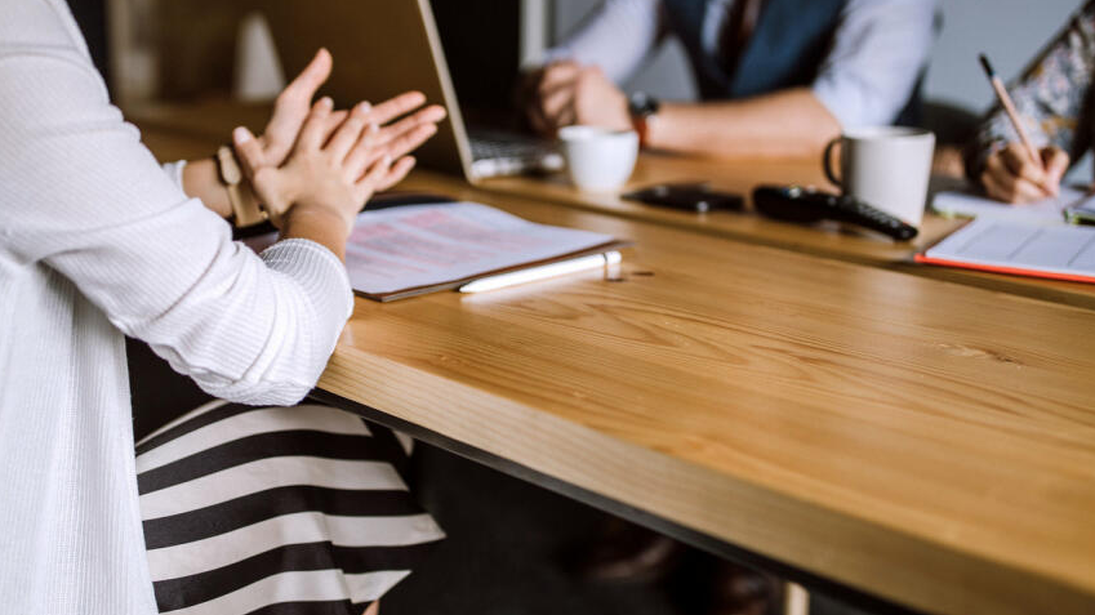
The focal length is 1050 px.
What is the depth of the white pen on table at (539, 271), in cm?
93.9
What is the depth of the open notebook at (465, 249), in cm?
101.5
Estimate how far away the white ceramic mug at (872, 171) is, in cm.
113.7
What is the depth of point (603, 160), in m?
1.320
